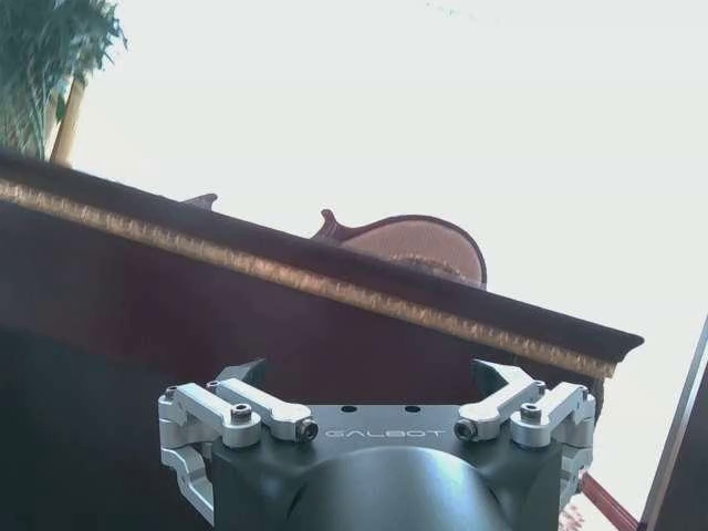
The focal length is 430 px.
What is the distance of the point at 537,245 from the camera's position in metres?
1.926

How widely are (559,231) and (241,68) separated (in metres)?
1.635

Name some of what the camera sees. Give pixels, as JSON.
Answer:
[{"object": "gold-trimmed apron", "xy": [277, 277]}]

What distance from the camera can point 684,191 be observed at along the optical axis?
5.994 feet

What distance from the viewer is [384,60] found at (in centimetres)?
193.0

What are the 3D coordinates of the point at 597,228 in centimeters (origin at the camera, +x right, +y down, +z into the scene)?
(109.1, -17.6, 189.2)

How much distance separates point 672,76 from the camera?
1.830 meters

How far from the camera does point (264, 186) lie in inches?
79.17

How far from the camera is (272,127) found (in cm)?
200.1

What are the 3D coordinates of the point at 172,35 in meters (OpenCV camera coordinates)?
(-0.845, -1.104, 2.033)

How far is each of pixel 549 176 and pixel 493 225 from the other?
0.316 meters

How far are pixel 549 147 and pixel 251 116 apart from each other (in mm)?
1350

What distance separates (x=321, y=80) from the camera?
1.959 metres

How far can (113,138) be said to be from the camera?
2156 mm

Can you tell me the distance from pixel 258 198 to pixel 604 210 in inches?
61.00
